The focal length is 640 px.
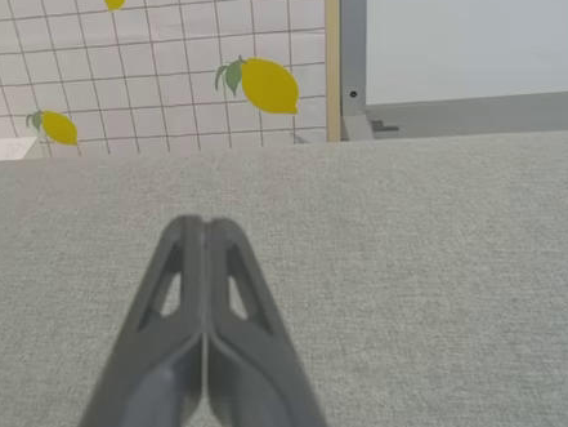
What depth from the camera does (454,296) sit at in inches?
11.72

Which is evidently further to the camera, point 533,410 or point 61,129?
point 61,129

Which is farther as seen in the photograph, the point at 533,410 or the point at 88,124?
the point at 88,124

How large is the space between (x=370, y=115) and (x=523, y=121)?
0.255m

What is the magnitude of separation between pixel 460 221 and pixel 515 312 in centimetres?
7.3

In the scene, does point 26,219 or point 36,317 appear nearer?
point 36,317

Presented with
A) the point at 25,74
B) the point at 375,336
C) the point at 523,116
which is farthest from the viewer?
the point at 523,116

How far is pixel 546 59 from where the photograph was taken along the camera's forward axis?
1102mm

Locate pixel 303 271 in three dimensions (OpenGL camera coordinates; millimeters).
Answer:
(9, -27, -314)

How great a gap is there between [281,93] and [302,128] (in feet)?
0.213

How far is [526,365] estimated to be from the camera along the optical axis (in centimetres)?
26.3

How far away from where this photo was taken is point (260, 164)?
0.421m

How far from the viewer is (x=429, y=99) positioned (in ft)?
3.738

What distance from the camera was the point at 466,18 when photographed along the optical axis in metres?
1.059

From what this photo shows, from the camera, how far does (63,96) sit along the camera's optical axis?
936 mm

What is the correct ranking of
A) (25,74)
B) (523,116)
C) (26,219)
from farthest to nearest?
(523,116)
(25,74)
(26,219)

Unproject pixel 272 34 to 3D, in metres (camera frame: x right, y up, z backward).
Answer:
(-0.014, 0.251, -0.891)

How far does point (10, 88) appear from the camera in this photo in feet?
3.052

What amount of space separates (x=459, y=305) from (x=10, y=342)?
0.198m

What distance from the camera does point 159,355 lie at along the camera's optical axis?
0.257ft

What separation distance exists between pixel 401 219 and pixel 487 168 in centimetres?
8.5

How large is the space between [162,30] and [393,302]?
2.277 ft

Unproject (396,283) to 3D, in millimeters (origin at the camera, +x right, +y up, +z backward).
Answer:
(51, -31, -306)
